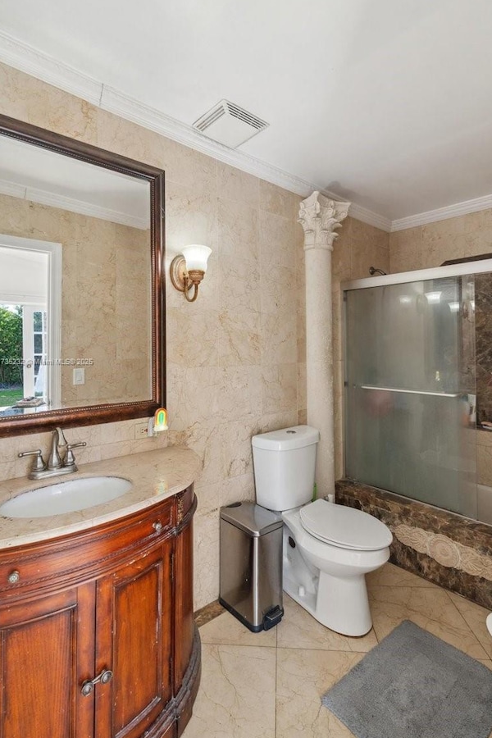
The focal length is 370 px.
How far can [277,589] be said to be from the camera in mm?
1953

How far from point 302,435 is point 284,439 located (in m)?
0.13

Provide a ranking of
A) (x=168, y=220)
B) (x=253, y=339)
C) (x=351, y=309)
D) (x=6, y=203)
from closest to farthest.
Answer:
1. (x=6, y=203)
2. (x=168, y=220)
3. (x=253, y=339)
4. (x=351, y=309)

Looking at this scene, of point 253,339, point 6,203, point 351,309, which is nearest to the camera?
point 6,203

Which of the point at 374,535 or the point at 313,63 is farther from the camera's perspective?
the point at 374,535

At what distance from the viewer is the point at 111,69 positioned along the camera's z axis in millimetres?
1450

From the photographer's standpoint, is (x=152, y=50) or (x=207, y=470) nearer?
(x=152, y=50)

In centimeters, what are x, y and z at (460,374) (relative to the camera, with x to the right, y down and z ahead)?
(134, 3, 229)

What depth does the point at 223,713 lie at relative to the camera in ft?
4.74

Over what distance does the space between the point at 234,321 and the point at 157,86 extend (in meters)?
1.12

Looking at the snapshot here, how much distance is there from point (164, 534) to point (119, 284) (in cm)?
105

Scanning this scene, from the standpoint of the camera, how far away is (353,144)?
199cm

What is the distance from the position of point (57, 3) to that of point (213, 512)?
86.1 inches

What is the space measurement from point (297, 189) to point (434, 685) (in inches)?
105

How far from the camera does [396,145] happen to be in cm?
200

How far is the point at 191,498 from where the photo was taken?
59.0 inches

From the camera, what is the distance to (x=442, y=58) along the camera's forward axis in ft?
4.63

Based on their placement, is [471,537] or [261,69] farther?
[471,537]

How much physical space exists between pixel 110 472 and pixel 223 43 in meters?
1.65

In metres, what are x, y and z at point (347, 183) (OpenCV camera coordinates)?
(0.68, -1.25, 2.44)

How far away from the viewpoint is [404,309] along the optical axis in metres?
2.53

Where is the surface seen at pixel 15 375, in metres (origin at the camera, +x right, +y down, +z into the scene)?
(-0.85, 0.02, 1.36)

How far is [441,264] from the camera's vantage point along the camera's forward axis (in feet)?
9.77
